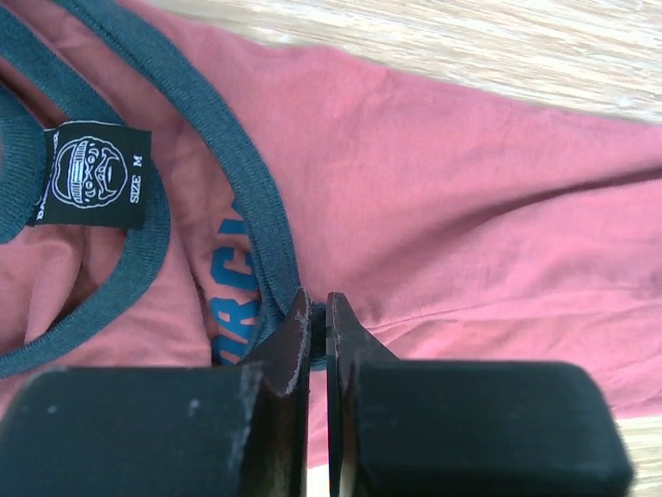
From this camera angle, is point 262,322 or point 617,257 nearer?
point 262,322

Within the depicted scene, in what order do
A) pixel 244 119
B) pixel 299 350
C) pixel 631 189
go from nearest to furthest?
pixel 299 350 < pixel 244 119 < pixel 631 189

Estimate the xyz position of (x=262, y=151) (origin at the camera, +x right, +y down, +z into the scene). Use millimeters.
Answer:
(-33, -47, 194)

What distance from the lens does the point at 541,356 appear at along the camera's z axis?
258mm

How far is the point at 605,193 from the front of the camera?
24.2 centimetres

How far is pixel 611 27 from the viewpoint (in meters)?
0.23

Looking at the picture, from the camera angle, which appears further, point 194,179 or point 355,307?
point 355,307

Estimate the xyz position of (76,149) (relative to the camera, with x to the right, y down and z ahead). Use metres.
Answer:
(-0.095, -0.038, 0.149)

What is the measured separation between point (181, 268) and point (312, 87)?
10.5 cm

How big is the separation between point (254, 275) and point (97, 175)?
0.08m

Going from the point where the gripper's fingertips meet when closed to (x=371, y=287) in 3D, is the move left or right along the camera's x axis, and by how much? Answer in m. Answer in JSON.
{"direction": "right", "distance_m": 0.025}

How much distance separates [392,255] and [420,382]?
190 millimetres

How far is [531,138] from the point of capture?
22.5 centimetres

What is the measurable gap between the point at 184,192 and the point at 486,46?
6.77 inches

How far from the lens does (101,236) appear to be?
175 mm

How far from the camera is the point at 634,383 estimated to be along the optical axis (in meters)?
0.29

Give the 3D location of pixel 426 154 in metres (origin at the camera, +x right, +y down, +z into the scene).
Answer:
(0.050, -0.051, 0.214)

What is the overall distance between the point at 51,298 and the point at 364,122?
0.16m

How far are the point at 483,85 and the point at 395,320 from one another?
0.442 feet

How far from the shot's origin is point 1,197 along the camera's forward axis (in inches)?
5.60

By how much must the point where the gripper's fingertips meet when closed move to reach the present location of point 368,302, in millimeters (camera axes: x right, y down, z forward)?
(23, 10, 68)

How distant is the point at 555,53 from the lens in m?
0.22

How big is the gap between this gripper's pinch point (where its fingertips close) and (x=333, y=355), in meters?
0.06

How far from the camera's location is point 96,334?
18.5 centimetres

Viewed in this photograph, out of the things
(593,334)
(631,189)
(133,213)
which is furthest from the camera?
(593,334)

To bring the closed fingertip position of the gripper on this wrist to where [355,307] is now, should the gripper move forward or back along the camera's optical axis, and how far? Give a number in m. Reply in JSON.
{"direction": "forward", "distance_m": 0.067}
